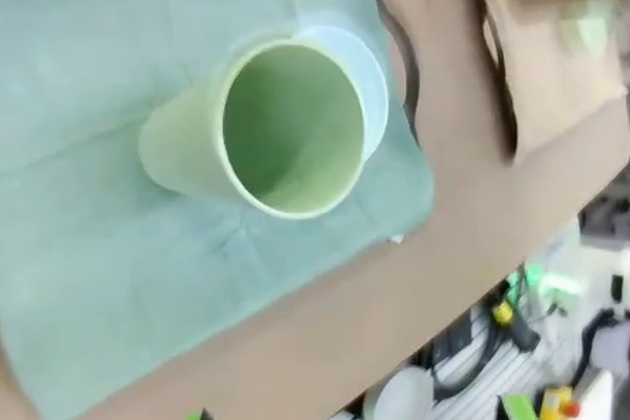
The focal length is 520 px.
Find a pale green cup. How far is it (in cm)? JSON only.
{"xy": [267, 136], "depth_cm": 32.1}
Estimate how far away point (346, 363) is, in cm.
49.8
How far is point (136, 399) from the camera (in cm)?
37.3
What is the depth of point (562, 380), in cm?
112.8
